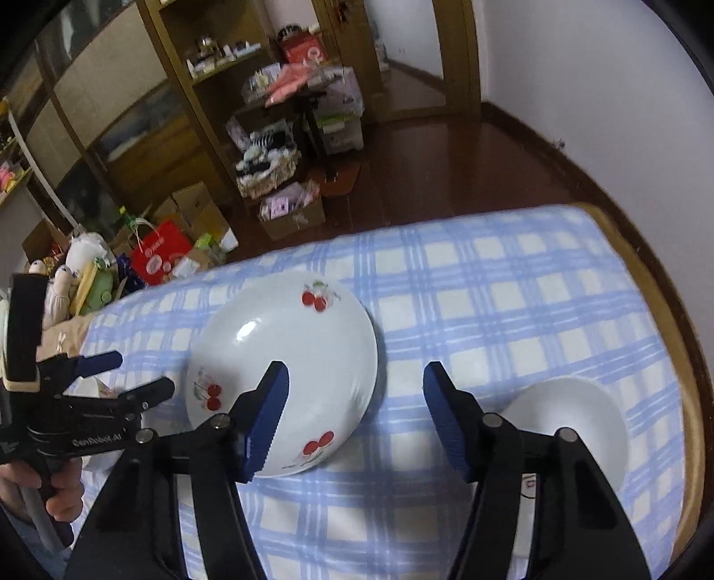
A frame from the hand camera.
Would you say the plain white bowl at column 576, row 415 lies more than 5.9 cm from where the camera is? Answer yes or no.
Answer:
Yes.
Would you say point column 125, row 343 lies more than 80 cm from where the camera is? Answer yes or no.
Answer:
No.
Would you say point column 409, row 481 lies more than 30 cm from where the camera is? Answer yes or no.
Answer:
No.
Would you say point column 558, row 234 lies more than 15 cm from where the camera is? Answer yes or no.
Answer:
Yes.
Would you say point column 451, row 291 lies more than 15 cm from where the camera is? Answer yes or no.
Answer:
Yes.
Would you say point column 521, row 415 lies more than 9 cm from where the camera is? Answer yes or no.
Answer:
Yes.
